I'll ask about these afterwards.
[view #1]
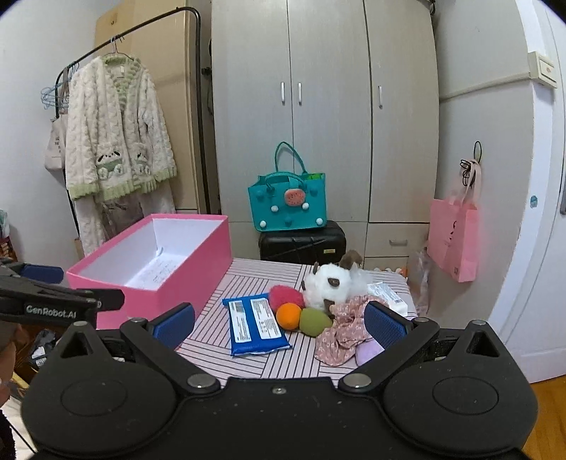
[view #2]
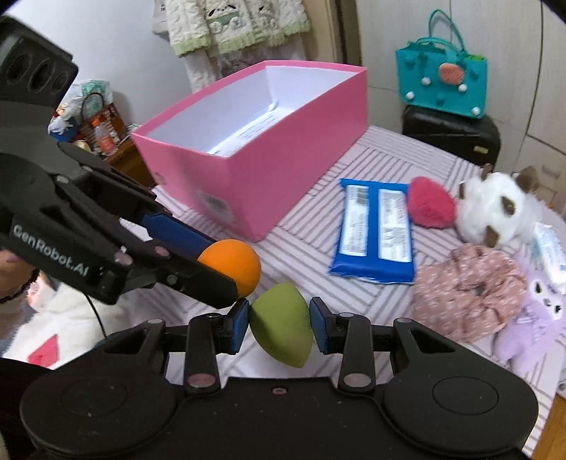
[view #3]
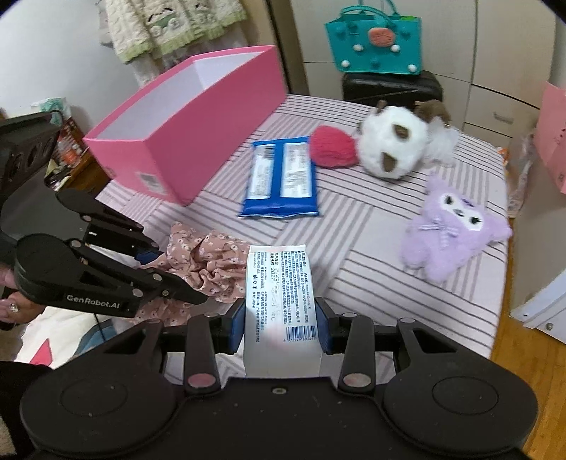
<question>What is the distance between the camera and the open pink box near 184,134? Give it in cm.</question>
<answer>27.2 cm</answer>
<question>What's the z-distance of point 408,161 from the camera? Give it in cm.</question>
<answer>23.5 cm</answer>
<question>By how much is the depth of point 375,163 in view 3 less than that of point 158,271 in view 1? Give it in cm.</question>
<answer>29.1 cm</answer>
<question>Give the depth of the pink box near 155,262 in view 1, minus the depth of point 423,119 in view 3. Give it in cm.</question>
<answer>35.3 cm</answer>
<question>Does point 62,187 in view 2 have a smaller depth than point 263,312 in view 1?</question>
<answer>yep</answer>
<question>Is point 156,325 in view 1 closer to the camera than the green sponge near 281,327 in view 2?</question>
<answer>yep</answer>
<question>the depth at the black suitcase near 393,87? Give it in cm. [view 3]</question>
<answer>67.1 cm</answer>
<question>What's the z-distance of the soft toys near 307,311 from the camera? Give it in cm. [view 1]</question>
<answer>37.6 cm</answer>
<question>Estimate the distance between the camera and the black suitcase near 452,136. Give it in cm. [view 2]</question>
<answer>63.7 cm</answer>
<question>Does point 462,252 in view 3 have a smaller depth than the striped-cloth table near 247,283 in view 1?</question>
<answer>yep</answer>
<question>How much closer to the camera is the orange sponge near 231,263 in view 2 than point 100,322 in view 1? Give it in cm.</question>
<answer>20.1 cm</answer>
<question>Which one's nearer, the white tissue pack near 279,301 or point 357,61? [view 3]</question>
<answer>the white tissue pack near 279,301</answer>
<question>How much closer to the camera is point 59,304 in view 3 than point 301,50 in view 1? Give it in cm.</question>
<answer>79.7 cm</answer>
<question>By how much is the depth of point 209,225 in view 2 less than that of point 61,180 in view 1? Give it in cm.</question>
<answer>82.6 cm</answer>
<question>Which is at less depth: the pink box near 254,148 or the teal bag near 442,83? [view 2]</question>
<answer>the pink box</answer>
